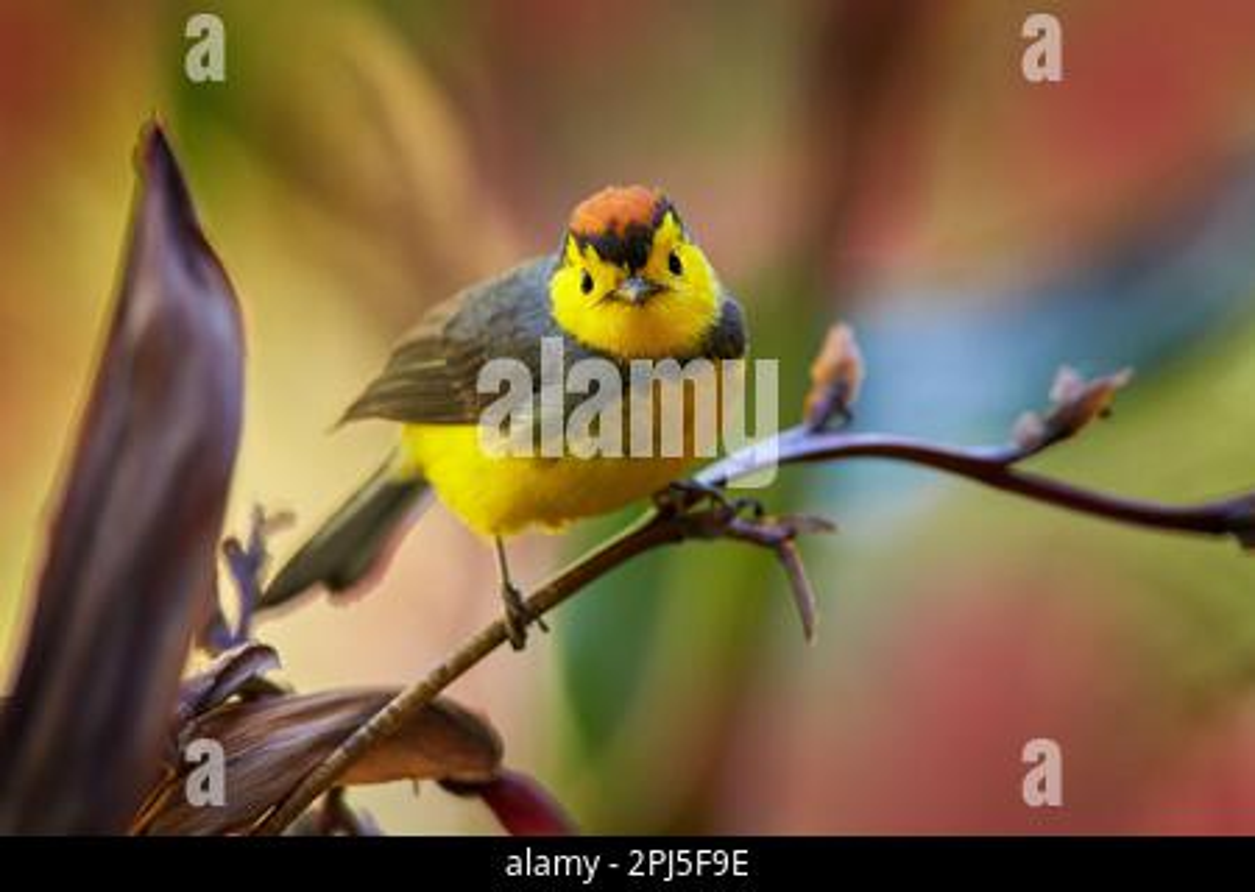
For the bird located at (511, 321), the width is 5.4 centimeters.
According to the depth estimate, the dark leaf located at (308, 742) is 36.4 centimeters from the camera.
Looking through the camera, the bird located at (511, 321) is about 45.7 centimeters away.
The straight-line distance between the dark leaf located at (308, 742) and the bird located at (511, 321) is 12.2 centimeters.
